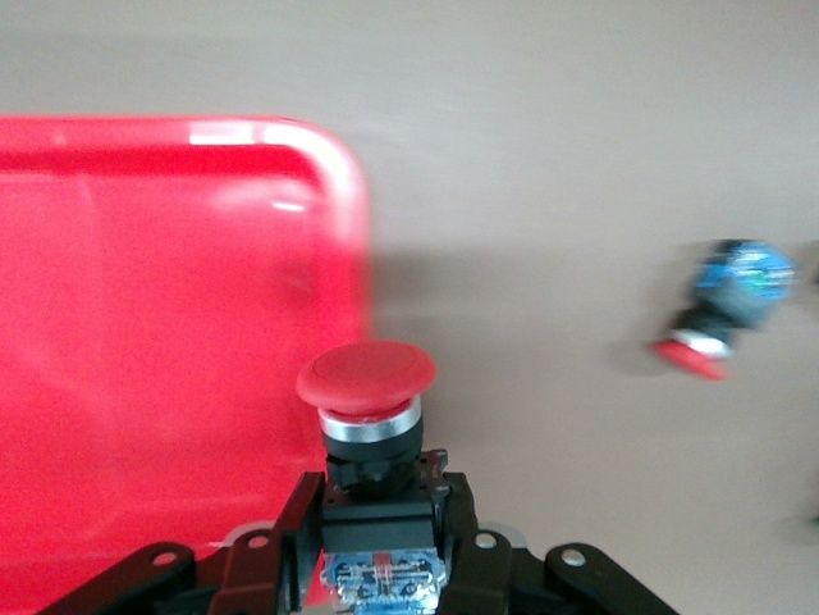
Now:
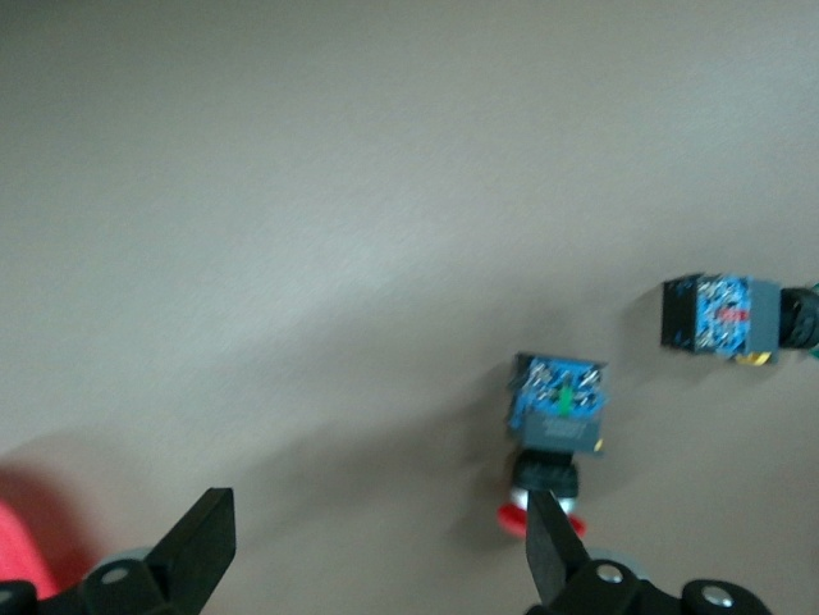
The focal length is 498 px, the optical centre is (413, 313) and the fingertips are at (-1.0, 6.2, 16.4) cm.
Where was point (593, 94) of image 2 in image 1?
out of view
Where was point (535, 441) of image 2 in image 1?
[720, 301]
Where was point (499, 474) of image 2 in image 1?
[659, 320]
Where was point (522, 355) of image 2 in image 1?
[732, 240]
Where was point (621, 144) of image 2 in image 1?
out of view
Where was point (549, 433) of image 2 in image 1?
[730, 301]
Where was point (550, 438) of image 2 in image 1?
[729, 305]
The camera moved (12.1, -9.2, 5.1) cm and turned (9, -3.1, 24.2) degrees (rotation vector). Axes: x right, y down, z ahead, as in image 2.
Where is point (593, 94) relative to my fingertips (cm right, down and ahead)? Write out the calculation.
Same point in image 1: out of view, so can't triangulate
Depth ≈ 24.1 cm
Right of the camera = (x - centre x) · depth / focal length = (593 - 413) · 24.1 / 498 = 8.7 cm
Down from the camera = (y - centre y) · depth / focal length = (94 - 313) · 24.1 / 498 = -10.6 cm
From the fingertips = (right, down, depth) - fingertips = (8.7, -10.6, 24.1) - (-1.0, 6.2, 16.4) = (9.7, -16.8, 7.7) cm
Would the fingertips close on that exact spot? no
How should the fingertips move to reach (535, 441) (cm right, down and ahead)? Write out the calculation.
Same point in image 1: (720, 301)
Lens distortion: small
Without the rotation = (720, 301) rotated by (-9, 3.1, -24.2) degrees = (737, 244)
Disparity in x = 737 - 535 = 202 px
Pixels from centre = 737 - 413 = 324 px
Depth = (focal length · move right - pixels from centre · move ahead) / disparity = (498 · 12.1 - 324 · 5.1) / 202 = (6025.8 - 1652.4) / 202 = 4373.4 / 202 = 21.7 cm
Right of the camera = (x - centre x) · depth / focal length = (535 - 413) · 21.7 / 498 = 5.3 cm
Down from the camera = (y - centre y) · depth / focal length = (441 - 313) · 21.7 / 498 = 5.6 cm
From the fingertips = (right, down, depth) - fingertips = (5.3, 5.6, 21.7) - (-1.0, 6.2, 16.4) = (6.3, -0.6, 5.3) cm
Would the fingertips close on that exact spot? no
